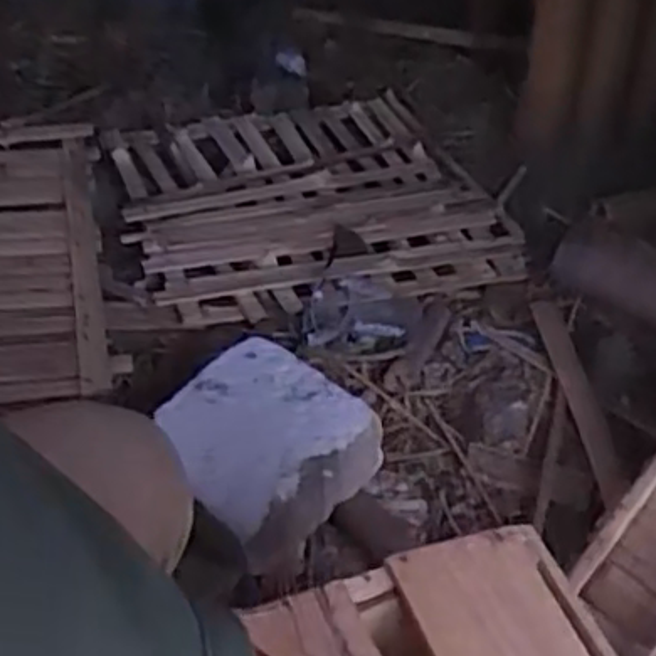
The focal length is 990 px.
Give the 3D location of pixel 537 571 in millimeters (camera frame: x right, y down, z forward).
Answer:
(130, 151, 622)

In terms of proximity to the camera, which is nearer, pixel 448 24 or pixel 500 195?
pixel 500 195

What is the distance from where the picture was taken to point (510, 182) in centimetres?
145.6

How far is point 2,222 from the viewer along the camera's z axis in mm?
1052

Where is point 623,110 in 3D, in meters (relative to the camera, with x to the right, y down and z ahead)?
(0.511, -0.377, 1.719)

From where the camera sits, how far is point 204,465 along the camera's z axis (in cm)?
89.9

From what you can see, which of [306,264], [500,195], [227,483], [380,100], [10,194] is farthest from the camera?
[380,100]

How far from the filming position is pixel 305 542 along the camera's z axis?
991 millimetres

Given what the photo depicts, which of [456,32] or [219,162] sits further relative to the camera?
[456,32]

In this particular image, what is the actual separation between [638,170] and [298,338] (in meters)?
0.842

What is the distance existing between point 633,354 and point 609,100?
679 mm

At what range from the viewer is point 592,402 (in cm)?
113.6

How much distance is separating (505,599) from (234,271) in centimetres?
66.2

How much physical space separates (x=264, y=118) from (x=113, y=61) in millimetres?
243

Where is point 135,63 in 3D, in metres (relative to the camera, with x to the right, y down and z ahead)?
(-0.274, -0.377, 1.408)

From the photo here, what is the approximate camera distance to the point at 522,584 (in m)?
0.613

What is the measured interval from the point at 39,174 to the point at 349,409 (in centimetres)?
45.7

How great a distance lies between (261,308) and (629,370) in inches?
17.32

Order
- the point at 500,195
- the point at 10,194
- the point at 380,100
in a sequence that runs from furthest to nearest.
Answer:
the point at 380,100 → the point at 500,195 → the point at 10,194

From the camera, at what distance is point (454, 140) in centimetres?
153.8

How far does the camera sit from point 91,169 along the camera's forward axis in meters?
1.285

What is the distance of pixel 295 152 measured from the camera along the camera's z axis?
1506 mm

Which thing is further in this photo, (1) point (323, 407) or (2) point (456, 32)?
(2) point (456, 32)
